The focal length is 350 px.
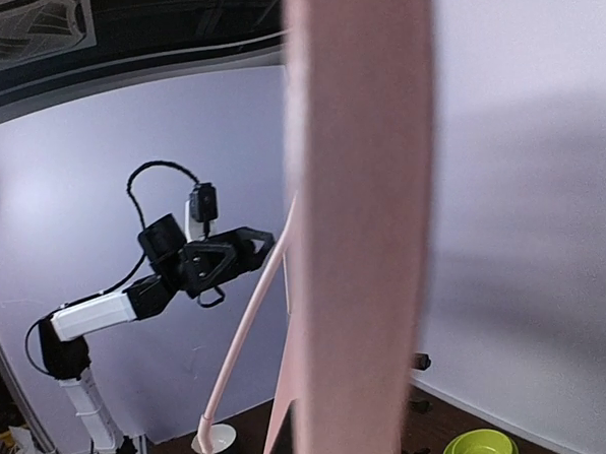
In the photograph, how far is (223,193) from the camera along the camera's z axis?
899 millimetres

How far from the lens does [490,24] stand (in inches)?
17.47

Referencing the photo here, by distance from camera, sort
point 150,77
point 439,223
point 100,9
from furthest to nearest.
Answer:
point 150,77 → point 100,9 → point 439,223

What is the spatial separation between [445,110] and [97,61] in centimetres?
279.5

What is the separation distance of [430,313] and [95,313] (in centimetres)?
70.1

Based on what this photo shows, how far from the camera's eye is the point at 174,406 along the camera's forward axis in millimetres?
844

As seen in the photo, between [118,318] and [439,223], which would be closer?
[118,318]

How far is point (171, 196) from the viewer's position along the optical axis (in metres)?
0.836

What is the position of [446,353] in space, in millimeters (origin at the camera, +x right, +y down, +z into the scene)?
(339, 300, 730)

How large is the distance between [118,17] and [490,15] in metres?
2.822

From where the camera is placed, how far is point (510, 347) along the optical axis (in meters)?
0.559

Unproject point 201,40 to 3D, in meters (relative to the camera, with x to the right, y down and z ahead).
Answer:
(-0.981, -1.801, 2.901)

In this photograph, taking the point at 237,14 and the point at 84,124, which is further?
the point at 237,14

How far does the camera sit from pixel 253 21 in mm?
2991

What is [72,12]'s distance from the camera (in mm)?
1575

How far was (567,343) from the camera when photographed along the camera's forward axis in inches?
17.54

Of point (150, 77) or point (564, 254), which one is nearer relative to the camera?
point (564, 254)

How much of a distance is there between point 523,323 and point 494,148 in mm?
322

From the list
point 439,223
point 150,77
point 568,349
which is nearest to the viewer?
point 568,349

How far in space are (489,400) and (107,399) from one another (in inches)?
37.89

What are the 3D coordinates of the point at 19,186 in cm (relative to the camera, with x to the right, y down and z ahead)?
(-70.0, -10.1, 65.0)

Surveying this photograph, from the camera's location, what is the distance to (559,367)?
461 mm

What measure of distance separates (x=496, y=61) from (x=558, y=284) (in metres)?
0.382
